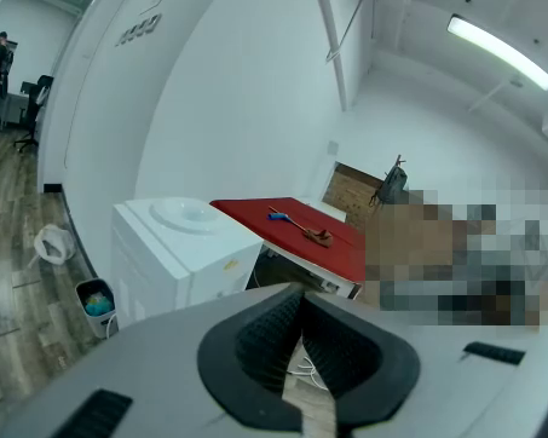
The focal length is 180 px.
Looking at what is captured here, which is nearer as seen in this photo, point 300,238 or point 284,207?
point 300,238

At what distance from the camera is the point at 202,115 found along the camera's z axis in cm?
62.1

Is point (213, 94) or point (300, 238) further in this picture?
point (300, 238)

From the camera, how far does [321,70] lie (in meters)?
1.174

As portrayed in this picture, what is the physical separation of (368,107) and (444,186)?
161.9cm

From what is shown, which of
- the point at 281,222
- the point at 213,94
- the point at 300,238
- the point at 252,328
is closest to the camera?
the point at 252,328

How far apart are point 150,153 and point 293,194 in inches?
64.20

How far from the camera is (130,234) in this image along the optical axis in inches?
12.81

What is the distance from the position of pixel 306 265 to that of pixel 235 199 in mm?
593

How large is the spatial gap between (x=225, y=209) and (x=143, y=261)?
0.593 meters

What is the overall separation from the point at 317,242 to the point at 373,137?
7.193ft

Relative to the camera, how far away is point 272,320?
8.3cm

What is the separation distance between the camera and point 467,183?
67.55 inches

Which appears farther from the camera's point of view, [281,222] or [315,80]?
[315,80]

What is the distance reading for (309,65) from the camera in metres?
1.010

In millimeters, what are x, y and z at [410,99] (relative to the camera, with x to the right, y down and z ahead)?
(1935, -1735, 1884)

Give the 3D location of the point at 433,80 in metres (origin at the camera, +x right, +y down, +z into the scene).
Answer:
(2.217, -1.987, 1.588)

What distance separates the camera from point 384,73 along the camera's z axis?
6.447ft

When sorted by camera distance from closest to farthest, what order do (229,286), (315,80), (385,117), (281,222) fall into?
1. (229,286)
2. (281,222)
3. (315,80)
4. (385,117)

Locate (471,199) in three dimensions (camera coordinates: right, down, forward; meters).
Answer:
(2.790, -0.248, 1.720)

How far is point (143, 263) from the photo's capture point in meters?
0.313

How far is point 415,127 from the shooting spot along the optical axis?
1935 millimetres

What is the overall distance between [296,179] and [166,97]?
5.092 feet
